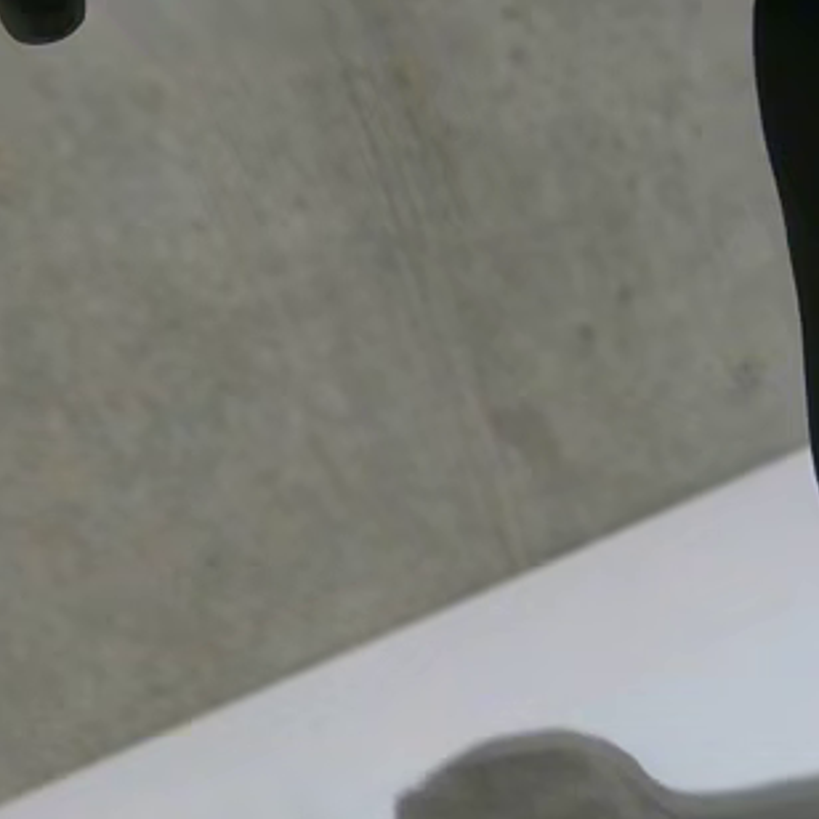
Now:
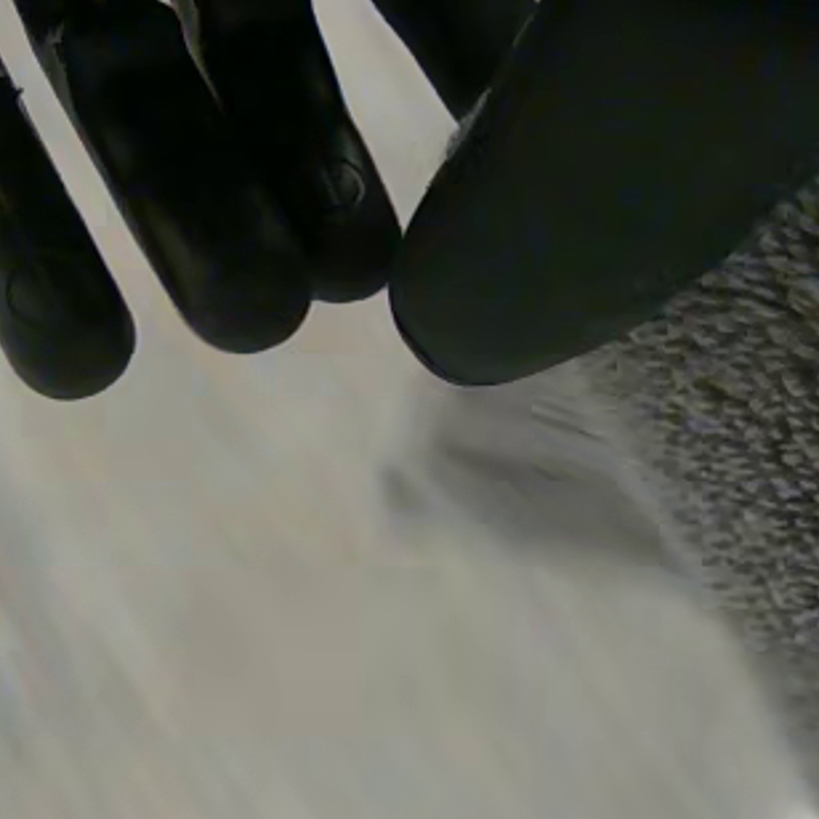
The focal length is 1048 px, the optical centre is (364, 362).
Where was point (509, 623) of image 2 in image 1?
[81, 463]
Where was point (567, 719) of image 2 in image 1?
[107, 545]
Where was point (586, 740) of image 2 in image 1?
[117, 563]
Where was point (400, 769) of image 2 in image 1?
out of view
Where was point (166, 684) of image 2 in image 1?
out of view
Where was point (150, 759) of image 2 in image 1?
out of view
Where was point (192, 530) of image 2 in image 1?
out of view
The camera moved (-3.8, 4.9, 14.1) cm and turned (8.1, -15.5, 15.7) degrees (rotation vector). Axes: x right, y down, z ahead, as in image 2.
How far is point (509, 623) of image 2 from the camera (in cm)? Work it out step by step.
In image 1: (81, 463)
Lens distortion: small
Without the rotation = (81, 463) rotated by (-8.1, 15.5, -15.7) degrees = (422, 644)
Shift in x = 422 - 509 = -87 px
Pixels from centre = 422 - 364 = 58 px
Depth = (focal length * move right - pixels from centre * move ahead) / shift = (1048 * (-3.8) - 58 * 14.1) / (-87) = (-3982.4 - 817.8) / (-87) = -4800.2 / (-87) = 55.2 cm
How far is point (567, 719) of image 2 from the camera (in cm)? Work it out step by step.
In image 1: (107, 545)
Lens distortion: small
Without the rotation = (107, 545) rotated by (-8.1, 15.5, -15.7) degrees = (468, 721)
Shift in x = 468 - 567 = -99 px
Pixels from centre = 468 - 364 = 104 px
Depth = (focal length * move right - pixels from centre * move ahead) / shift = (1048 * (-3.8) - 104 * 14.1) / (-99) = (-3982.4 - 1466.4) / (-99) = -5448.8 / (-99) = 55.0 cm
